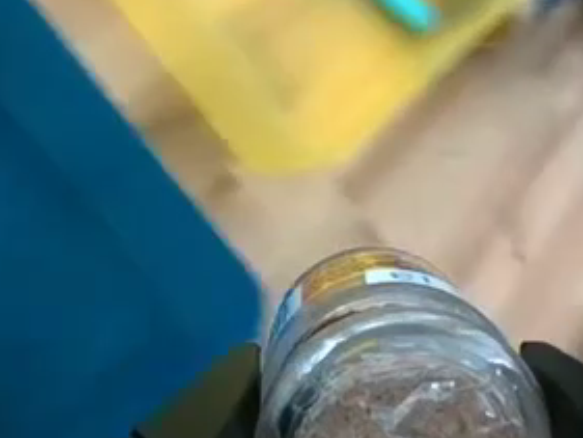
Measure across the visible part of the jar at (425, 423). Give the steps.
Actual span ~ 3.6 cm
Edge pixels: (260, 423), (548, 423)
Apparent span = 548 - 260 = 288 px
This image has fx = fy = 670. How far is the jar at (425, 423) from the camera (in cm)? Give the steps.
Depth = focal length * actual span / apparent span = 670 * 3.6 / 288 = 8.4 cm
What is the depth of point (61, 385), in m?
0.281
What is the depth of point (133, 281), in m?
0.304
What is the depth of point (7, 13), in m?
0.248
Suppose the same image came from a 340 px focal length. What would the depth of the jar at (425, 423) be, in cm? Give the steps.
Depth = focal length * actual span / apparent span = 340 * 3.6 / 288 = 4.2 cm
